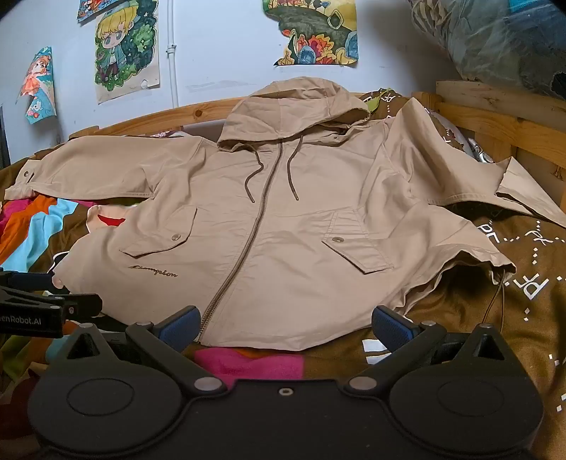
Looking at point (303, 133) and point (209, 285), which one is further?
point (303, 133)

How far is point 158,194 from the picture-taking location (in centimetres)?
44.3

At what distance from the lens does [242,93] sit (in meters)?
0.645

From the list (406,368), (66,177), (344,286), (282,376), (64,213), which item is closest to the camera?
(406,368)

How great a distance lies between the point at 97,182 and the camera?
443 mm

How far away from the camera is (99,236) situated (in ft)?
1.100

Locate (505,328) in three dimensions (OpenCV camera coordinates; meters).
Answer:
(0.191, 0.073, 0.164)

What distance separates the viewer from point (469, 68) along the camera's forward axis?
34.0cm

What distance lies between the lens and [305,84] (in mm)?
563

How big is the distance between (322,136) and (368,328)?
0.440 metres

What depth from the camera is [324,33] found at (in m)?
0.546

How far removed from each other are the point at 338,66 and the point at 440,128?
1.198ft

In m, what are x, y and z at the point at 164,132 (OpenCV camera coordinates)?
(-0.342, -0.314, 0.629)

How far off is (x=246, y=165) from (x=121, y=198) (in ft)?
0.897

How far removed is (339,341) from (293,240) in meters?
0.168

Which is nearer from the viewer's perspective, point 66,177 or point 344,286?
point 344,286

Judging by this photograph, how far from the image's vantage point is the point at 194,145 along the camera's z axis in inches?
22.13

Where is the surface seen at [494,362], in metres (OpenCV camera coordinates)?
(0.058, 0.033, 0.052)

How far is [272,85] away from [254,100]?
0.214 ft

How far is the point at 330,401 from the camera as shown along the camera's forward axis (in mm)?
50

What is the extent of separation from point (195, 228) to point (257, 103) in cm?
35.1

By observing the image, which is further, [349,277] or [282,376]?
[349,277]

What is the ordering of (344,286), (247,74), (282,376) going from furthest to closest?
(247,74), (344,286), (282,376)
